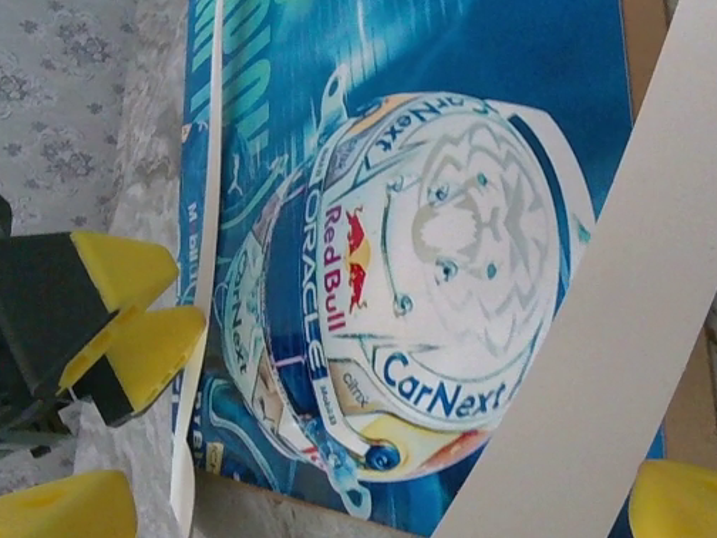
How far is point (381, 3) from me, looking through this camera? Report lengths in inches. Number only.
8.6
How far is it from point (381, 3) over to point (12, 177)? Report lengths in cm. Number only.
46.5
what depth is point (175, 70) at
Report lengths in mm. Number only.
414
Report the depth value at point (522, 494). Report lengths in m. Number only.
0.138
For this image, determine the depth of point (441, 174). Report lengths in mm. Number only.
184
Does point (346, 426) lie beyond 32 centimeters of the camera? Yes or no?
no
